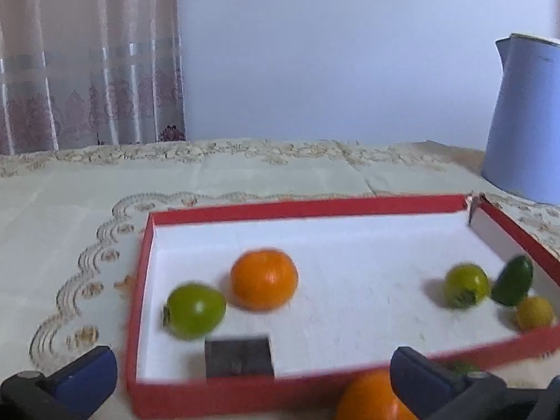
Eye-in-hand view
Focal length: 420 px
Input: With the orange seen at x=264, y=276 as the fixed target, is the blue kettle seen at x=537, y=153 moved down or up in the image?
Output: Down
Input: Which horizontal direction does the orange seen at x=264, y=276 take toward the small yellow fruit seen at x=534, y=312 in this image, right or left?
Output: Right
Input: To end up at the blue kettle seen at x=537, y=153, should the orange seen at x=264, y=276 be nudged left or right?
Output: Right
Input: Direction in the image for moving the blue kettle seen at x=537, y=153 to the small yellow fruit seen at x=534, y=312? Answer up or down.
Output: Down
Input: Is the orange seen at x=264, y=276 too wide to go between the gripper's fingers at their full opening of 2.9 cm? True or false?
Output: True
